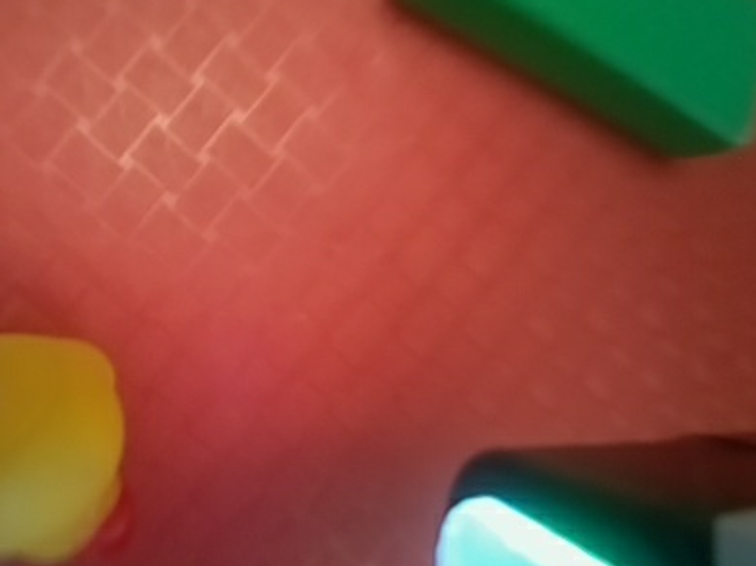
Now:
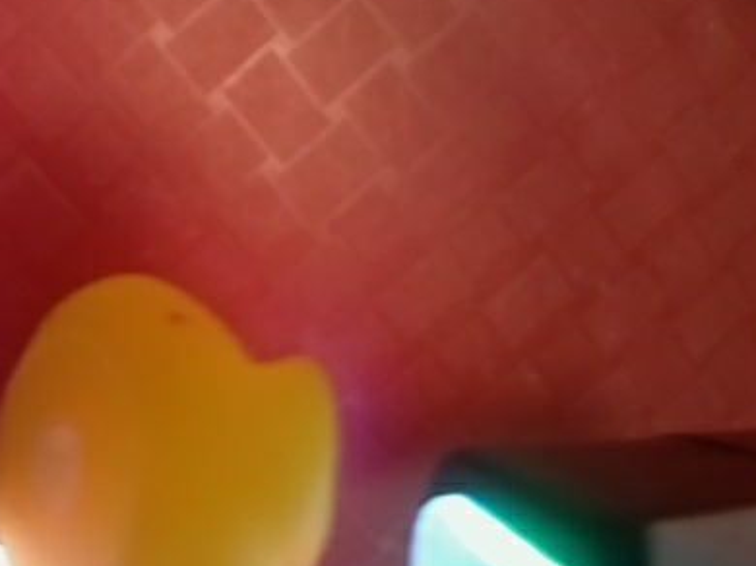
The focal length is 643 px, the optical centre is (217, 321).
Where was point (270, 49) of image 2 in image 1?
[75, 129]
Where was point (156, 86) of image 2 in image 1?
[3, 164]
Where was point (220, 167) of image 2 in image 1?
[55, 210]
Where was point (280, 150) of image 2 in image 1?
[93, 192]
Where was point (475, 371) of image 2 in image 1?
[260, 321]
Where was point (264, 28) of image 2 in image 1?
[69, 116]
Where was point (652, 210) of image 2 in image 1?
[361, 191]
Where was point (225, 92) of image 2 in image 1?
[50, 160]
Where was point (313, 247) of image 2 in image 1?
[128, 253]
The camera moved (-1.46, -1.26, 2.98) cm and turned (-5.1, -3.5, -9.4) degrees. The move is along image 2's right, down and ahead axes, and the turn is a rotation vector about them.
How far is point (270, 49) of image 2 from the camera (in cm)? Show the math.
In image 1: (75, 129)
Lens distortion: small
Corrected for the turn = (75, 129) rotated by (5.1, 3.5, 9.4) degrees = (150, 49)
Disparity in x = 150 - 270 = -120 px
Pixels from centre = 150 - 217 = -67 px
Depth = (focal length · move right - pixels from centre · move ahead) / disparity = (643 · (-1.46) - (-67) · 2.98) / (-120) = (-938.78 - (-199.66)) / (-120) = -739.12 / (-120) = 6.2 cm
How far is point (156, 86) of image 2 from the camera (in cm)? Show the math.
In image 1: (3, 164)
Lens distortion: small
Corrected for the turn = (3, 164) rotated by (5.1, 3.5, 9.4) degrees = (74, 75)
Disparity in x = 74 - 156 = -82 px
Pixels from centre = 74 - 217 = -143 px
Depth = (focal length · move right - pixels from centre · move ahead) / disparity = (643 · (-1.46) - (-143) · 2.98) / (-82) = (-938.78 - (-426.14)) / (-82) = -512.64 / (-82) = 6.3 cm
